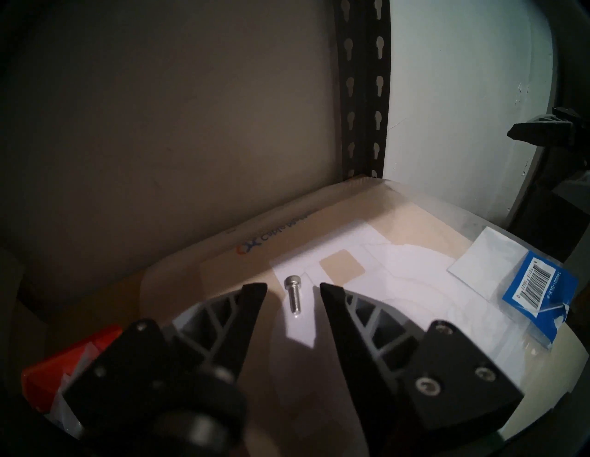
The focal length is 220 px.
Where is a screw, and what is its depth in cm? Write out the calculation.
Pixel: (293, 293)
Endpoints: (292, 275), (292, 313)
Apparent span = 313 - 275 = 38 px
Physical span ≈ 2.4 cm
Depth = focal length × physical span / apparent span = 220 × 2.4 / 38 = 13.9 cm
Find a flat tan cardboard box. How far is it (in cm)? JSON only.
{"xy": [179, 284], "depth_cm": 16.0}
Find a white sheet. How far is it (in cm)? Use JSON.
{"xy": [376, 287], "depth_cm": 13.1}
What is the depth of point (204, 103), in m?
0.188
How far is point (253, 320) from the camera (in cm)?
9.2
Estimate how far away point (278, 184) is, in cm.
27.3
